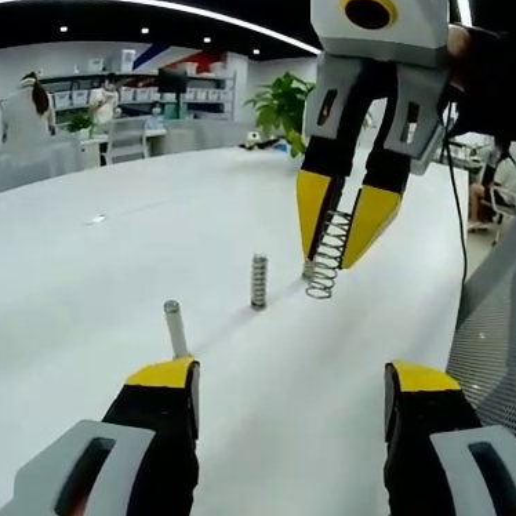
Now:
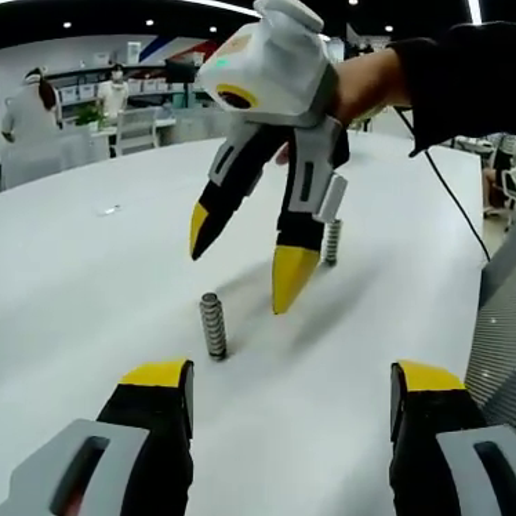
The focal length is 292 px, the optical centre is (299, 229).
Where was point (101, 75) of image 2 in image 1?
[94, 81]
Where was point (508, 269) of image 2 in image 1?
[493, 282]
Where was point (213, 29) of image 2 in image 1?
[207, 40]
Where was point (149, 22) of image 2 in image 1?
[144, 30]
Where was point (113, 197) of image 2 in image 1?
[104, 206]
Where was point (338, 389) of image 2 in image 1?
[322, 399]
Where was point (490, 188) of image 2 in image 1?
[478, 203]
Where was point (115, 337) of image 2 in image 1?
[103, 344]
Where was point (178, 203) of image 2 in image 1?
[167, 214]
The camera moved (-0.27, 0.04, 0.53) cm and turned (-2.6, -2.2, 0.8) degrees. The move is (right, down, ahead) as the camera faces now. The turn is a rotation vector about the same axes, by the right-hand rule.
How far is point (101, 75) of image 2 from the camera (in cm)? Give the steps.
In image 1: (94, 81)
Lens distortion: too large to triangulate
Depth ≈ 380.6 cm
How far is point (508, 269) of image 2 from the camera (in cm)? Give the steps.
In image 1: (493, 282)
Lens distortion: too large to triangulate
Depth ≈ 28.4 cm
